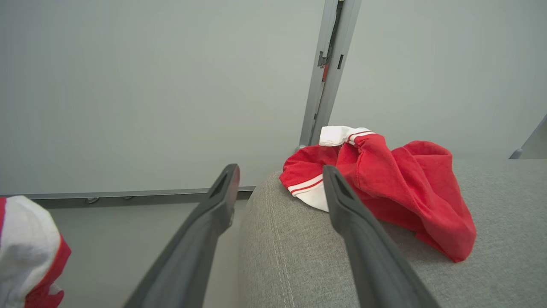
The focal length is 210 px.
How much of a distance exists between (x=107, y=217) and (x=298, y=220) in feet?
2.18

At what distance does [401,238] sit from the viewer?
9.07 inches

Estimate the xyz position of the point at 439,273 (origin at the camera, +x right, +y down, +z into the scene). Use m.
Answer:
(0.163, 0.117, 0.197)

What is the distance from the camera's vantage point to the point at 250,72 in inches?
20.25

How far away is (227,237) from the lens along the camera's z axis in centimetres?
61.9

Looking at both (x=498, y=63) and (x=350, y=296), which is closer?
(x=350, y=296)

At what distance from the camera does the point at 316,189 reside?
29.5 centimetres

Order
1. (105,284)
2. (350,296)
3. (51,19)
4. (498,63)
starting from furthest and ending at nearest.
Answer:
(498,63) > (105,284) > (51,19) > (350,296)

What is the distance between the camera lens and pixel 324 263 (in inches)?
8.49

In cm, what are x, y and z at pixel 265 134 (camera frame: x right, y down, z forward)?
(-2.1, -5.4, 61.2)

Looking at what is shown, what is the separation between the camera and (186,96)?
51.4cm

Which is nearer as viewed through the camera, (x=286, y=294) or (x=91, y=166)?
(x=286, y=294)

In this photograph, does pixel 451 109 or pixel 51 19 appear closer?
pixel 51 19

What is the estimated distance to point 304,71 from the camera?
0.54 m

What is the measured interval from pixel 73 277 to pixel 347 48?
2.889 ft

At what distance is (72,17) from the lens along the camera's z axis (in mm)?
388

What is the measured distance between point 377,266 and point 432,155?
0.684ft

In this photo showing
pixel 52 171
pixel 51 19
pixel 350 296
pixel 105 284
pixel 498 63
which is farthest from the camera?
pixel 498 63

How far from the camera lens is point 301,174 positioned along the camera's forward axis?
0.32 m

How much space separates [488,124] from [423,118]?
309 millimetres

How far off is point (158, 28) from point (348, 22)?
0.43m

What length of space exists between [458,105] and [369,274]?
2.860 ft

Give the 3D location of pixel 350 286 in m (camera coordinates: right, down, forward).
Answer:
(0.073, 0.125, 0.194)
